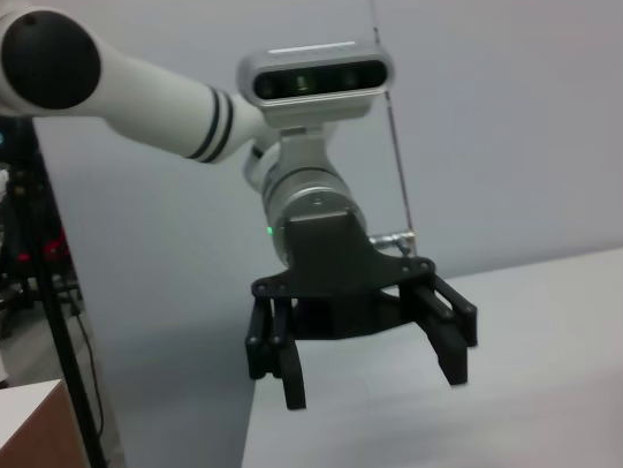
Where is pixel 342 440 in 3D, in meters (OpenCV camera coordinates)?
(0.024, 0.159, 0.540)

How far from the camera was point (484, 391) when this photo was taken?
1.871 feet

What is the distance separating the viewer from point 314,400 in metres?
0.610

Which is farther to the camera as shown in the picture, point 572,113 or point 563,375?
point 572,113

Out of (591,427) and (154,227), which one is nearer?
(591,427)

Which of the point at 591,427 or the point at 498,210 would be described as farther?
the point at 498,210

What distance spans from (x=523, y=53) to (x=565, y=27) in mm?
51

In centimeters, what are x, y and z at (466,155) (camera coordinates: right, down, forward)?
(17.8, -9.0, 80.2)

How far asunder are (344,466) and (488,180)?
0.418m

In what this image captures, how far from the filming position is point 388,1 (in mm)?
763

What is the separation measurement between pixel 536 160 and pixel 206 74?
0.385 m

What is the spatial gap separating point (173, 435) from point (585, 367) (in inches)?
20.79

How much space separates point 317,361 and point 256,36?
1.186 feet

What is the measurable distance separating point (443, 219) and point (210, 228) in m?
0.276

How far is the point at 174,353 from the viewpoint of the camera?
86.4cm

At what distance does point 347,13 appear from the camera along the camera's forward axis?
0.766 meters

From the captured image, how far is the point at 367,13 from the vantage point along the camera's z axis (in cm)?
76.4

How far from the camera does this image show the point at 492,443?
19.79 inches

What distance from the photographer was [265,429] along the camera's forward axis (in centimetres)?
57.8

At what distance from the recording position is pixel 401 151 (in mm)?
802

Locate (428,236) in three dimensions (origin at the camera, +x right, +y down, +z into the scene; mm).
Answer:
(139, 3, 827)
